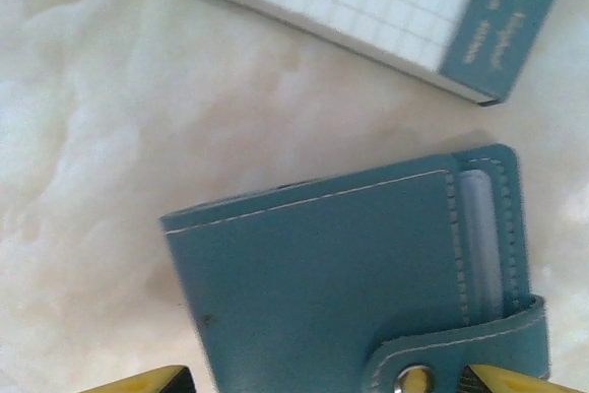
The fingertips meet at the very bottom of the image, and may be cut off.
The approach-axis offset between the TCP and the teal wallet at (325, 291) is 0.2 inches.
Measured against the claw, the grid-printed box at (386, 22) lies right.
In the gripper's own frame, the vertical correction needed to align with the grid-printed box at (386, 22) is 3.0 inches up.
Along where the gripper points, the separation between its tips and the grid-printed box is 1.0 inches.
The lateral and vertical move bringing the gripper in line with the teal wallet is 0.0 inches left and 0.9 inches up.
